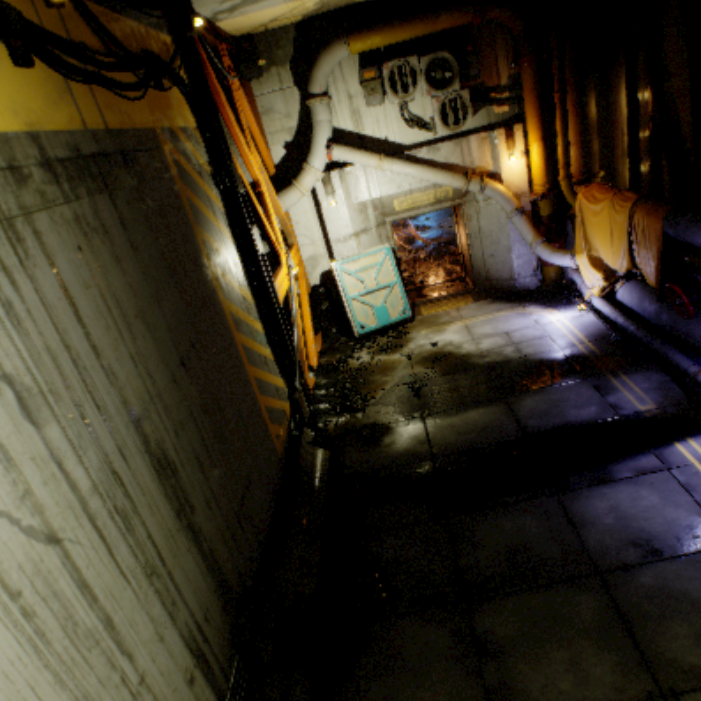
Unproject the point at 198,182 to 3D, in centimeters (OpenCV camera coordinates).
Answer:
(-193, -212, 774)

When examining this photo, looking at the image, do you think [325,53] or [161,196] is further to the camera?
[325,53]

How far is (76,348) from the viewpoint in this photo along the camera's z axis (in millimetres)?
3966

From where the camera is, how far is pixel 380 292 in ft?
48.5

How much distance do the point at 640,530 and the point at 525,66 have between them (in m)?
10.9

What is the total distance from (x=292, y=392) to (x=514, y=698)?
6.02 meters

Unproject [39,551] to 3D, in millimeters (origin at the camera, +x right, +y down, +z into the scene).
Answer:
(-1658, 1098, 3074)

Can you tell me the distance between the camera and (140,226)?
5.54 m

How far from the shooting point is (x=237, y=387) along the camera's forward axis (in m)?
7.10

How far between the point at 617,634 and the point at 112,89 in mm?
7073

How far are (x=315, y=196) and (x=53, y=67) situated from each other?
33.8ft

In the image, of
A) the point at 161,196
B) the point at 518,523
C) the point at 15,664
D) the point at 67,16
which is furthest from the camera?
the point at 518,523

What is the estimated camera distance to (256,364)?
8.23 metres

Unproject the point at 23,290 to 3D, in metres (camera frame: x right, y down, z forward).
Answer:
(-1.94, -0.34, 3.60)

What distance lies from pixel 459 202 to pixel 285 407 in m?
8.41

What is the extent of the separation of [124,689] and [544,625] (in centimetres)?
402

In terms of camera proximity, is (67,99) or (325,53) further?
(325,53)

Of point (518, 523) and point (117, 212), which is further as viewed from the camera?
point (518, 523)

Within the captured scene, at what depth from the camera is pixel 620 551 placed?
19.8 ft

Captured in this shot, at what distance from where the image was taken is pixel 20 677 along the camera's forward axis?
8.87ft

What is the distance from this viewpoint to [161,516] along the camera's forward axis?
4.42 metres

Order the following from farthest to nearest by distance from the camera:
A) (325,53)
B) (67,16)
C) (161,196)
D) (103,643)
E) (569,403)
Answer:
(325,53), (569,403), (161,196), (67,16), (103,643)

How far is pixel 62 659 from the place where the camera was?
299 centimetres
